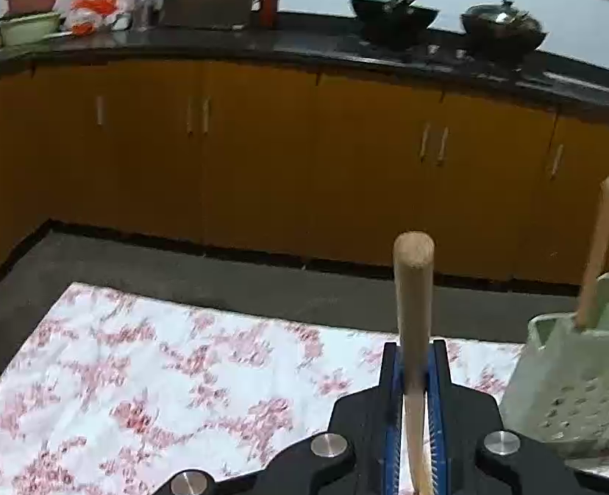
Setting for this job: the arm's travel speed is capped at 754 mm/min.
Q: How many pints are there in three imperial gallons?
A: There are 24 pints in three imperial gallons.
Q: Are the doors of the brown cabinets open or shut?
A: The brown cabinet doors are shut.
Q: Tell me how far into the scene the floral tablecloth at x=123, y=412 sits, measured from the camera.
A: About 12.9 inches
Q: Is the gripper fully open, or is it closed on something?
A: Closed on a wooden handle
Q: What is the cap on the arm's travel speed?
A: 754 mm/min
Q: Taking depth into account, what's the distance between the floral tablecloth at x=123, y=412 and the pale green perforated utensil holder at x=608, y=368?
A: About 13.9 inches
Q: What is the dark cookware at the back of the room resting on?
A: The dark cookware is resting on the black countertop.
